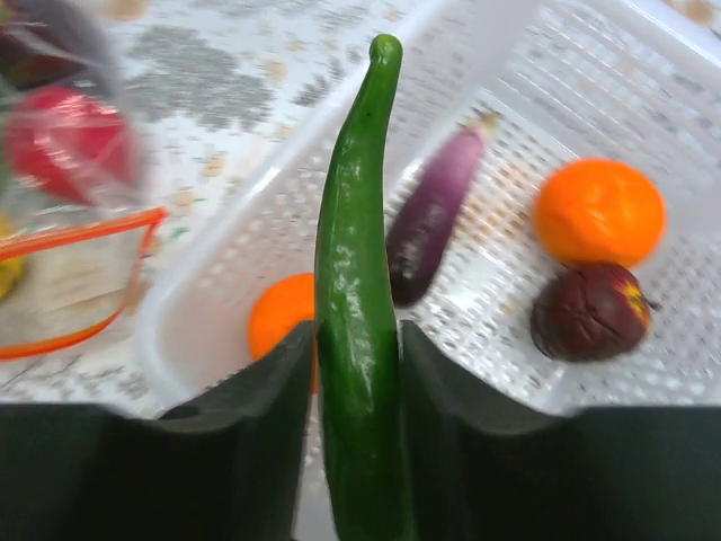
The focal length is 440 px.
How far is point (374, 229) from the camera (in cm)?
15.0
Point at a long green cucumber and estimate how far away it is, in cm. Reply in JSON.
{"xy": [358, 282], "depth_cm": 14.1}
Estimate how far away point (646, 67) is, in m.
0.369
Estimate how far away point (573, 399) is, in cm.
31.3
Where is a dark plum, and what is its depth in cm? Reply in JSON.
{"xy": [589, 312], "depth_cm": 25.7}
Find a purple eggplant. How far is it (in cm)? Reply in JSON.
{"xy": [435, 220], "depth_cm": 28.9}
